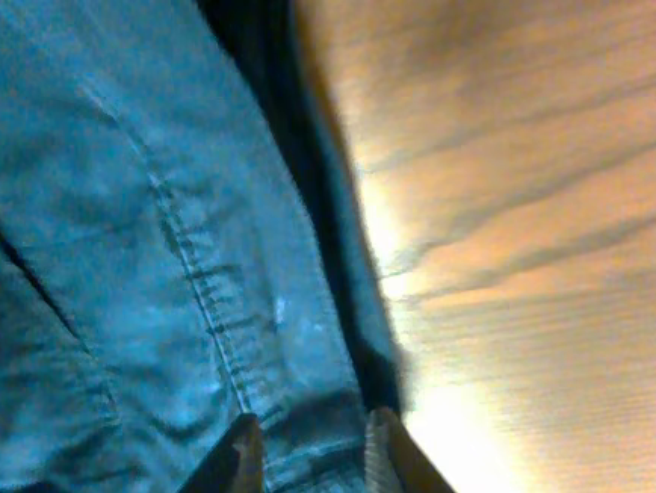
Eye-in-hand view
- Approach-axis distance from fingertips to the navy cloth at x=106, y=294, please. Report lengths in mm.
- Approx. 82 mm
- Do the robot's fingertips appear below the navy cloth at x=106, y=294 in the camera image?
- Yes
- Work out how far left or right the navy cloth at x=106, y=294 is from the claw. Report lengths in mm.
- Left 73 mm
